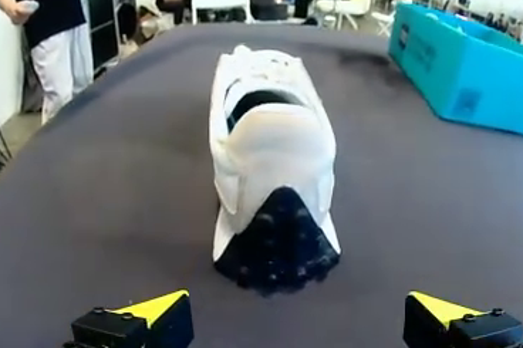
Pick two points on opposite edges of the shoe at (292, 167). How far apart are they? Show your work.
Actual size ≈ 6.9 cm
Edges: (214, 170), (335, 166)
Apparent size = √((335 - 214)² + (170 - 166)²) = 121 px
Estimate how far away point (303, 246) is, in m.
0.177
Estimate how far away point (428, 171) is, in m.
0.320
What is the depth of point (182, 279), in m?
0.201
